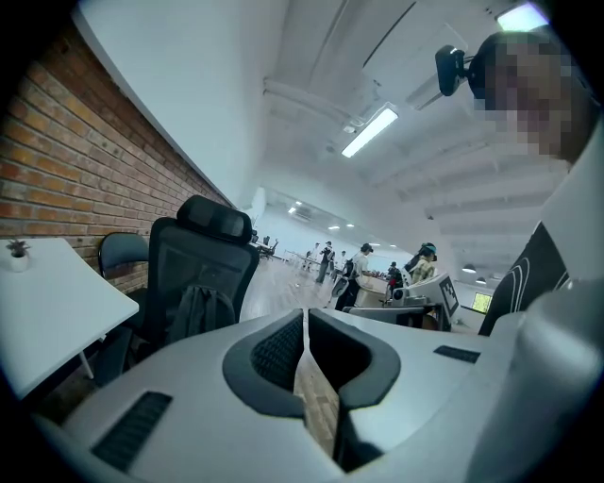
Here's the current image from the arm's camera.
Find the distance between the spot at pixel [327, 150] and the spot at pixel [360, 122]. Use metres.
1.12 m

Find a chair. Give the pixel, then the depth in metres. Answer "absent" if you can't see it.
[203, 251], 0.56 m

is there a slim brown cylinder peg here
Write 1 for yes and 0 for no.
0

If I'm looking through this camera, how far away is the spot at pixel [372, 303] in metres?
2.42 m

